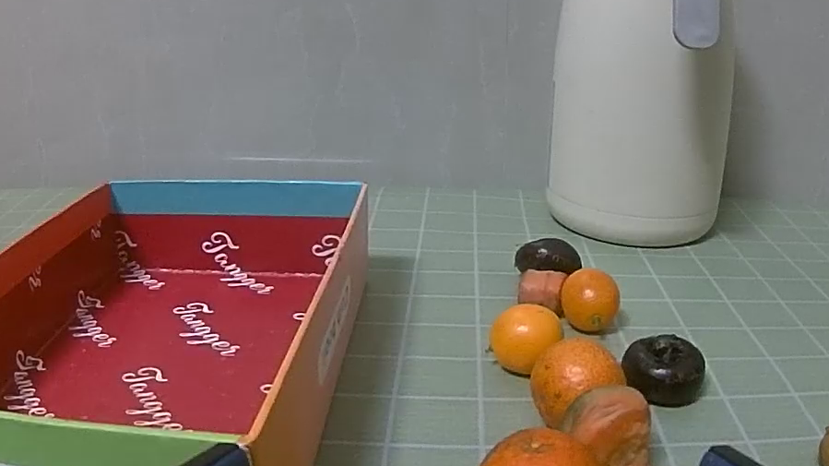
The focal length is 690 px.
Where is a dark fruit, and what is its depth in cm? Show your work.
Position in the image: (666, 368)
Edge pixels: (663, 334), (663, 405)
Apparent size = 405 − 334 = 71 px
True size ≈ 3.1 cm
Distance from the camera = focal length × true size ÷ apparent size = 690 × 3.1 ÷ 71 = 30.1 cm
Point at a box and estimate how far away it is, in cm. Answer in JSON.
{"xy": [159, 322], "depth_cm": 33.2}
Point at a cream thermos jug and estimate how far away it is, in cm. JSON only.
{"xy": [645, 39], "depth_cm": 40.1}
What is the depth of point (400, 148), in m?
0.595
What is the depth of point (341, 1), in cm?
54.3
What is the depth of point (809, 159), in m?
0.590
